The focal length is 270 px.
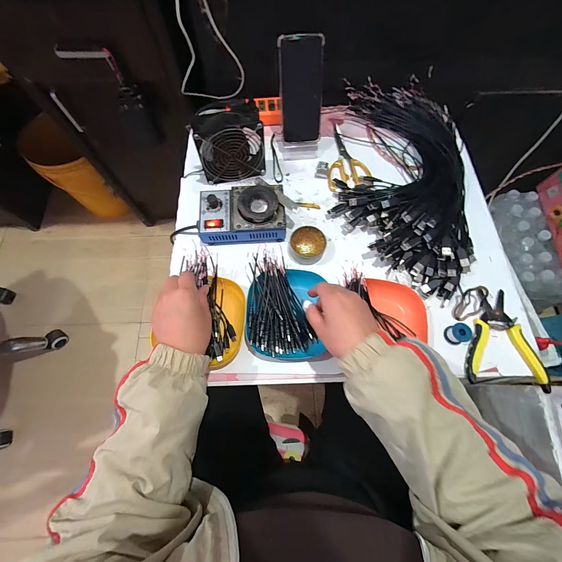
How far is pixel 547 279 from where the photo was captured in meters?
0.815

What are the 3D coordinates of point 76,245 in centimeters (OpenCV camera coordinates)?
(-79.9, -13.9, 106.4)

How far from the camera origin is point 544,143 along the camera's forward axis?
70.6 centimetres

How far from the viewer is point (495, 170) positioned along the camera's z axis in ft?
2.468

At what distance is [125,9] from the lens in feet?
1.486

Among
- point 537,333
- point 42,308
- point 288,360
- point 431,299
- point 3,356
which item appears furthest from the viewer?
point 42,308

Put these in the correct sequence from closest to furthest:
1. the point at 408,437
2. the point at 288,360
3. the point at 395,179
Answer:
the point at 408,437 → the point at 288,360 → the point at 395,179

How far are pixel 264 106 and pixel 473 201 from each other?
46.6 centimetres

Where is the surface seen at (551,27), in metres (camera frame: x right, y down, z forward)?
(0.556, -0.522, 0.560)

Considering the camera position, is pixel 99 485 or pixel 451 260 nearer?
pixel 99 485

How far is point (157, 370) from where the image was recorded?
12.30 inches

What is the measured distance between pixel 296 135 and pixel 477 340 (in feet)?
1.621

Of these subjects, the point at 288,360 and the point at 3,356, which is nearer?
the point at 288,360

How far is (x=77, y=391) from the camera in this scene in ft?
2.993

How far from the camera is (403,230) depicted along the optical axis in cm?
47.1

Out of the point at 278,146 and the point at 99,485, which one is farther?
the point at 278,146

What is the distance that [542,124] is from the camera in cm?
64.6

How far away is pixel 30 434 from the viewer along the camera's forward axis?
85.3 centimetres

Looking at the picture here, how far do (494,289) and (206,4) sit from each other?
67.2 cm

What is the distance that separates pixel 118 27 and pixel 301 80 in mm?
328

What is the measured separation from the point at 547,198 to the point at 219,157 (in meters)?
0.986

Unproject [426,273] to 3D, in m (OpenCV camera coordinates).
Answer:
(0.240, -0.012, 0.448)

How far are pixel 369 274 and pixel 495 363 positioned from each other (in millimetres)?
238
